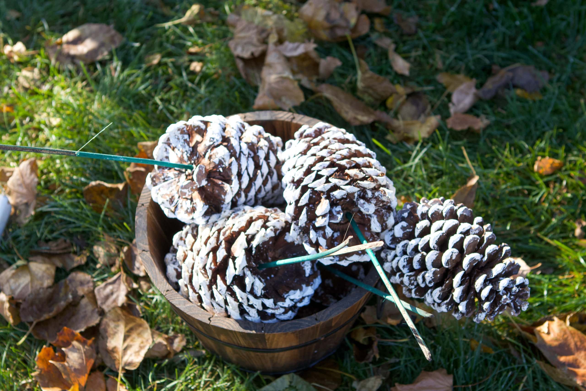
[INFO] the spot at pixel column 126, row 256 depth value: 803 millimeters
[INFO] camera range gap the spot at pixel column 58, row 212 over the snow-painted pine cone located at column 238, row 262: 257 millimeters
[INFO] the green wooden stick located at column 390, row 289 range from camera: 525 millimeters
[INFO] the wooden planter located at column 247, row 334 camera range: 597 millimeters
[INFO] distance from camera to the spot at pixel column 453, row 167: 875 millimeters
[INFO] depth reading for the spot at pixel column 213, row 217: 637 millimeters
